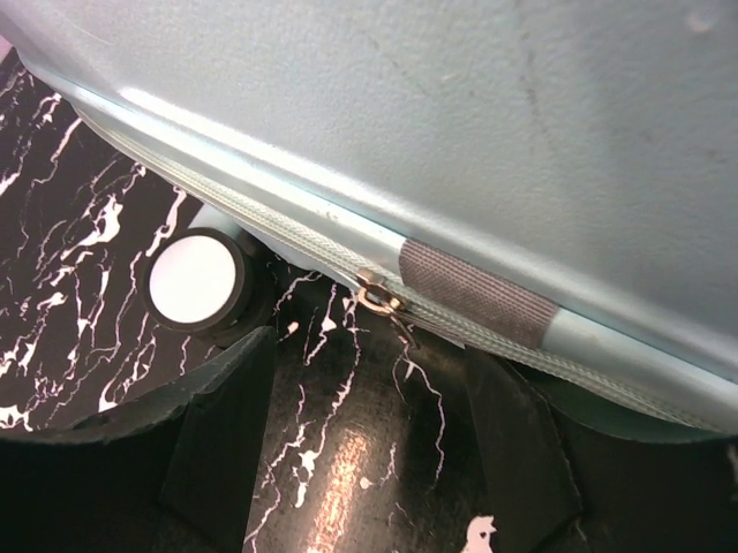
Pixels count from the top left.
The point at column 255, row 169 and the point at column 103, row 157: which is further from the camera?
point at column 103, row 157
how far away is the point at column 506, row 509 from the camera in this shot
Answer in centimetres. Leave out the unit.
10.5
How far is the point at column 315, row 342 from me, looking through this camera, in centimetres? Leave out the unit.
24.7
How far away does the point at column 505, row 298 sit from the point where this was shot, in centimetres? Leave out the unit.
8.5
Camera distance of the point at column 197, row 393, in centimetres? Leave out the unit.
9.1
